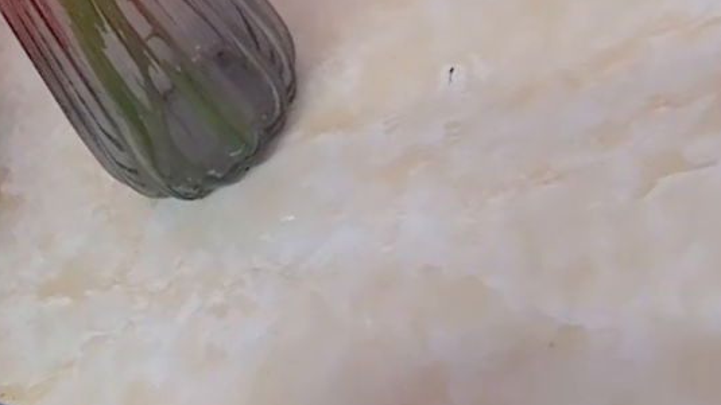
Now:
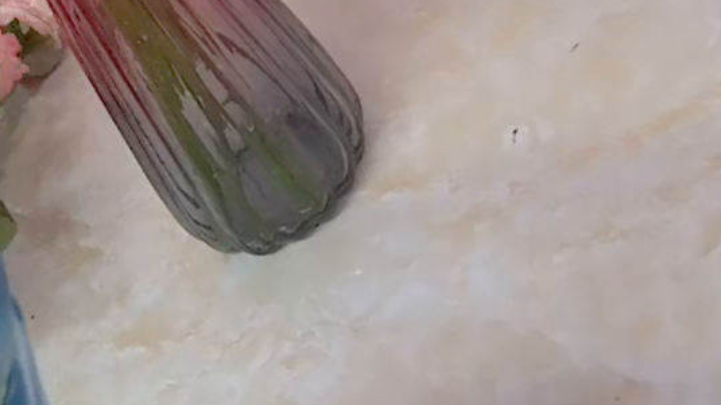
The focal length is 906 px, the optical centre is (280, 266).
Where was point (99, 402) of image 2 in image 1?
[20, 355]
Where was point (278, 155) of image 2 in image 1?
[206, 95]
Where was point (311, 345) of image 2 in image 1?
[241, 292]
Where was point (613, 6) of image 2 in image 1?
out of view
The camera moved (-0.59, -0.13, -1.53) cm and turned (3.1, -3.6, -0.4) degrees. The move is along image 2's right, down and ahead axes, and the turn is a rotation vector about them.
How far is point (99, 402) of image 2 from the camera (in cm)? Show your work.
Same point in image 1: (20, 355)
Lens distortion: small, but non-square pixels can throw off triangulation
Estimated depth ≈ 43.6 cm
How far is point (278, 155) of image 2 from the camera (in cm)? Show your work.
Same point in image 1: (206, 95)
Lens distortion: small, but non-square pixels can throw off triangulation
Estimated depth ≈ 39.4 cm
